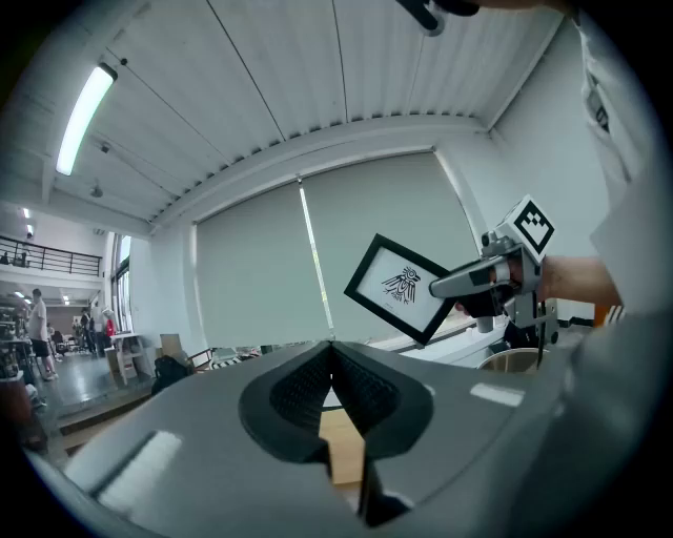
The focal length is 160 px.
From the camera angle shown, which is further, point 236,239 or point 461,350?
point 236,239

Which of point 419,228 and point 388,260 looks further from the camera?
point 419,228

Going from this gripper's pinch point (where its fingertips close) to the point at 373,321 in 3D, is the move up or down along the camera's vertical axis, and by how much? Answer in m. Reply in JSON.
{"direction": "down", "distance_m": 0.477}

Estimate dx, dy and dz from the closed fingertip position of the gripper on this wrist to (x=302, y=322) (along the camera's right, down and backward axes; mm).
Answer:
(-338, 520, -1469)

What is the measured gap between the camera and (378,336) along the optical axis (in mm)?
1617

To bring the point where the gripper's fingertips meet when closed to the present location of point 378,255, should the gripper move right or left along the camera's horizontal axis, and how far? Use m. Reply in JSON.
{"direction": "right", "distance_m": 0.059}

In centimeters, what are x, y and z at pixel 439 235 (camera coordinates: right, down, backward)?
(111.0, -33.0, -148.9)

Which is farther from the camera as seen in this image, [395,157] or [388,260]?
[395,157]

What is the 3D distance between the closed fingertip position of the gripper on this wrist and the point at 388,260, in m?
0.153

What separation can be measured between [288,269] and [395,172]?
1.650 meters

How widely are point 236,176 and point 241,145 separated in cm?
36.9

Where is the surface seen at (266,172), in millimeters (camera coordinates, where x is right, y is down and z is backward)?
(-812, -1135, -1664)

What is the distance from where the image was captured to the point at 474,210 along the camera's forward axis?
53.58 inches

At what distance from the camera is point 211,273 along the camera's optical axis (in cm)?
181.7

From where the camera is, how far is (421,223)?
5.015 ft

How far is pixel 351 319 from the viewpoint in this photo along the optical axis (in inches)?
59.63

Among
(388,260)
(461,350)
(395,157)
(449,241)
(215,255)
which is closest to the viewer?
(388,260)

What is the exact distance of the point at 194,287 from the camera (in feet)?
5.852

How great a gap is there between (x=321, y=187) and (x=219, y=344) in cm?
236.3

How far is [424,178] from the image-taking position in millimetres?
1576

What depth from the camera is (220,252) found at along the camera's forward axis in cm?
182.8

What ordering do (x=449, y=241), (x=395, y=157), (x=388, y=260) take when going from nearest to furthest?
(x=388, y=260)
(x=449, y=241)
(x=395, y=157)

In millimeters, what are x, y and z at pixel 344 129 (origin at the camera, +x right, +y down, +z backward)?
(115, -1539, -1448)

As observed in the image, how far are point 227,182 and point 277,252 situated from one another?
1143 mm

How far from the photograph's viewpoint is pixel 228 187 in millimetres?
1722

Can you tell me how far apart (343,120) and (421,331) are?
6.928 feet

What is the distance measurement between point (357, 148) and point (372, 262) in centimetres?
189.0
